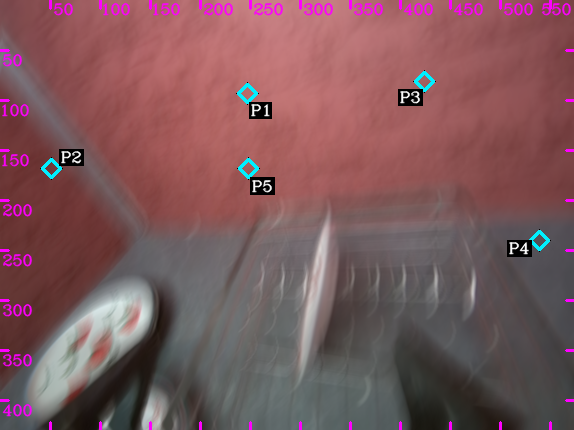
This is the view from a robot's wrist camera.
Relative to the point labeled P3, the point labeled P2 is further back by 8.2 inches.
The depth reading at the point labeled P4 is 14.8 inches.
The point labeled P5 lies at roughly 20.5 inches from the camera.
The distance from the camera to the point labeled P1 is 16.4 inches.
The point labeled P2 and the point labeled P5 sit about 19.8 inches from each other.
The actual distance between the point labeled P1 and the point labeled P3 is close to 10.7 inches.
